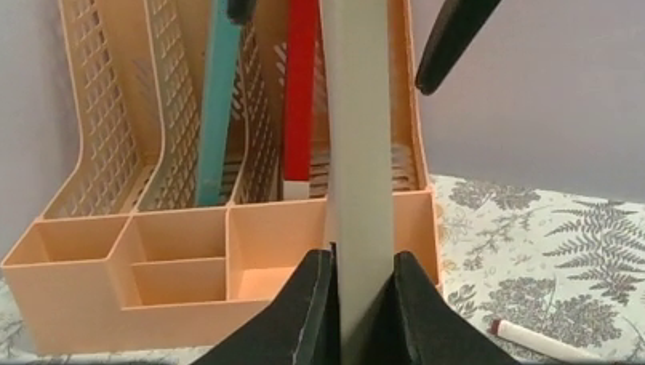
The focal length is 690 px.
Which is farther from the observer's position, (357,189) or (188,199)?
(188,199)

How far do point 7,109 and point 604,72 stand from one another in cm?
58.5

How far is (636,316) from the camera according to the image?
0.512 m

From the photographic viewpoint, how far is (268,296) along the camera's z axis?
55.6 cm

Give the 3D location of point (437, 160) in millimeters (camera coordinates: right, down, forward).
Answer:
(139, -26, 817)

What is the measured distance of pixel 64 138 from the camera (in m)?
0.733

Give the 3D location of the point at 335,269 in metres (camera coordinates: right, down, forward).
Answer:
(0.003, 0.016, 0.124)

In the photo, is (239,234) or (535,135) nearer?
(239,234)

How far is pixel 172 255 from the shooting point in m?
0.572

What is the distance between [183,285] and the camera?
1.811 ft

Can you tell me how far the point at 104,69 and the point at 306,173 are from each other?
29.9cm

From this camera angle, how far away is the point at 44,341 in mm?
561

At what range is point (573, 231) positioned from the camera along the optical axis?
2.031ft

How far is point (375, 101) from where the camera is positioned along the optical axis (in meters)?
0.116

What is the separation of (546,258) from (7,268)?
43.2cm

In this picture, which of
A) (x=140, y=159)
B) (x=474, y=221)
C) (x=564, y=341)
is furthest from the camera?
(x=140, y=159)

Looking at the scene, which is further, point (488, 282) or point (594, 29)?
point (594, 29)

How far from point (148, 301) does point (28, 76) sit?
27.5cm

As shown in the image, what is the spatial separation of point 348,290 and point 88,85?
2.090 feet

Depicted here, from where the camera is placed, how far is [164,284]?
1.814ft

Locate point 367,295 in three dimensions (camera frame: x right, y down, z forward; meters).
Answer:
(0.008, 0.019, 0.119)

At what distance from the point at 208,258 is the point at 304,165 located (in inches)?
4.19

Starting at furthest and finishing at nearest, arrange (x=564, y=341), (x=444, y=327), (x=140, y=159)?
(x=140, y=159), (x=564, y=341), (x=444, y=327)
